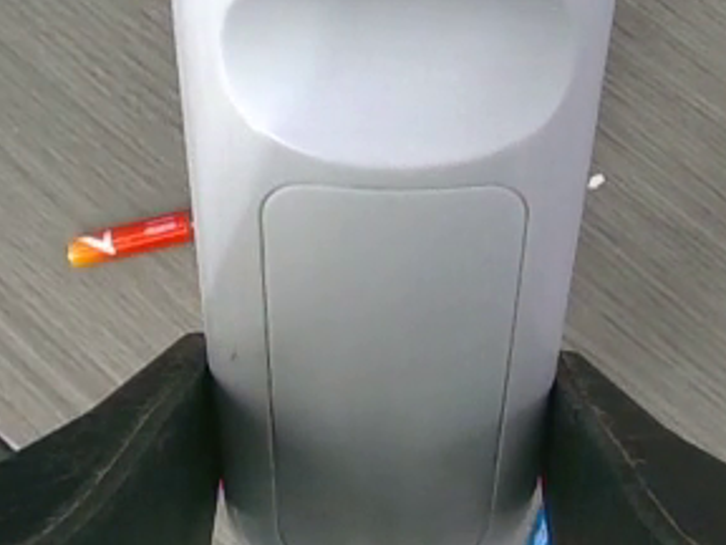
Using depth, how far is pixel (699, 157) from pixel (432, 240)? Use inches. About 8.1 in
Along the viewing direction, how far away is pixel (336, 92)? Use inches. About 3.7 in
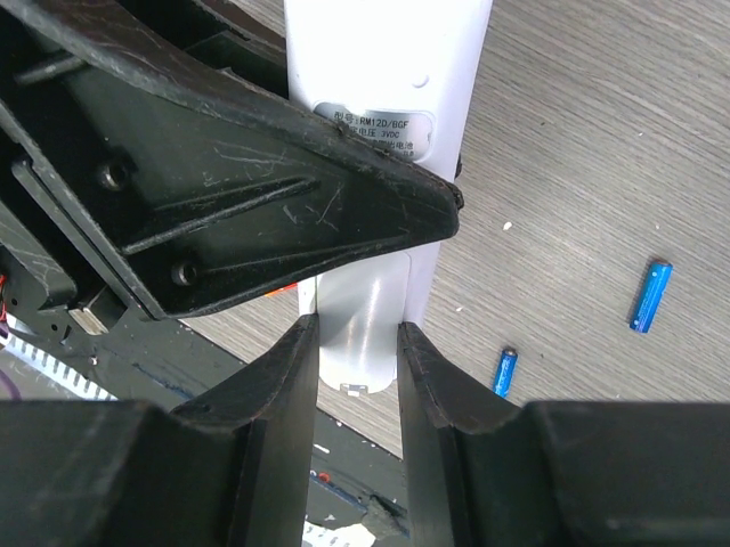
Using depth, how far is pixel (64, 381) from pixel (350, 496)? Use inches. About 10.6 in
Along the viewing direction, how far away is pixel (230, 152)? Use inches. About 3.9 in
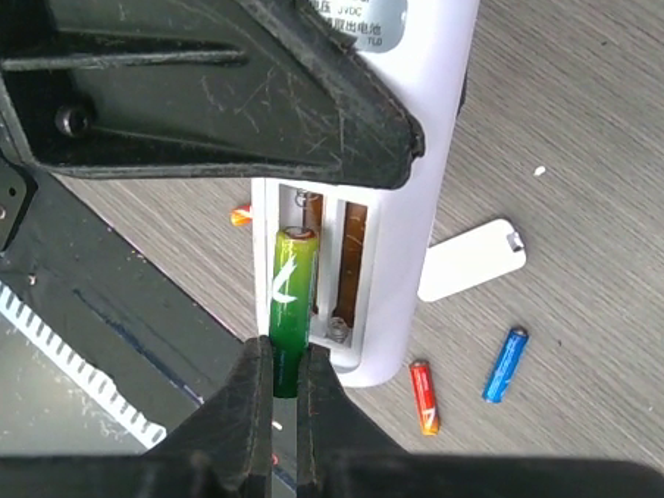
Using depth, how far is pixel (165, 357) from pixel (570, 3)? Use inches. About 12.3 in
Along the viewing direction, how far away is pixel (345, 172)? Use inches. About 4.3 in
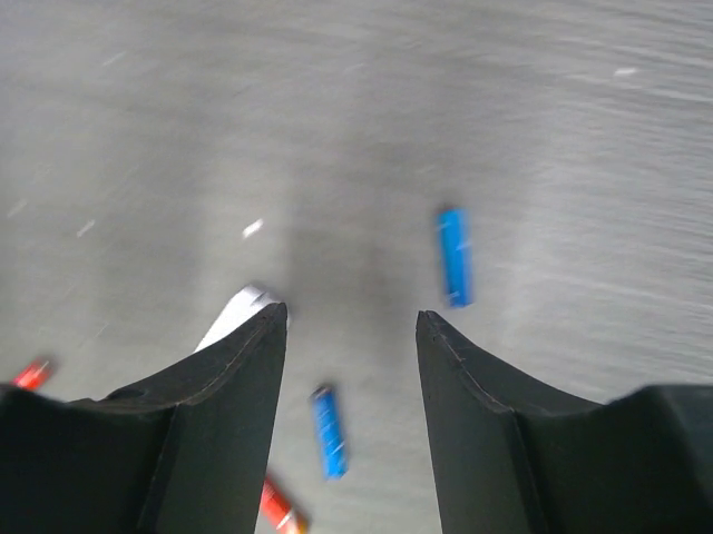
Using depth, how far is pixel (15, 324) from pixel (310, 118)? Use inches. About 7.0 in
Along the viewing direction, how far away is pixel (603, 114)? Use inches. About 7.2 in
